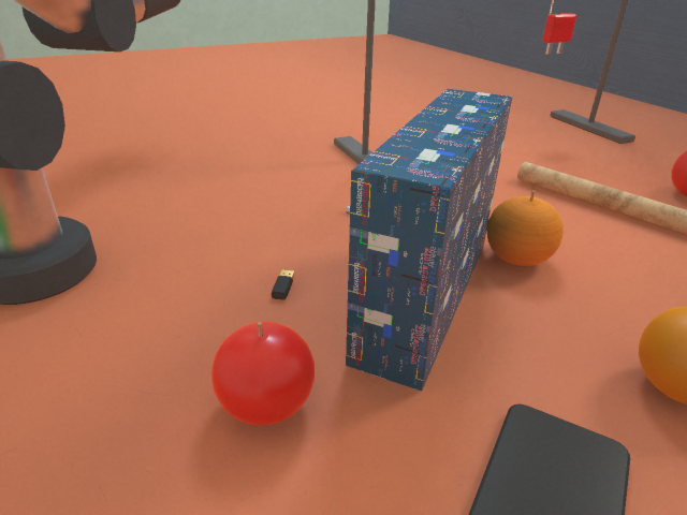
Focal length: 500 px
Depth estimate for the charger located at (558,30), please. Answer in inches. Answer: 29.1 inches
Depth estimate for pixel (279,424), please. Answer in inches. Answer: 13.0 inches
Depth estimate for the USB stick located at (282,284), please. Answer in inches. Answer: 17.7 inches
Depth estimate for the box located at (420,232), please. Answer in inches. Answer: 11.6 inches
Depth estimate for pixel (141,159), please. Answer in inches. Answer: 28.4 inches
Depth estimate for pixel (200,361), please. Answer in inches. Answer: 14.9 inches
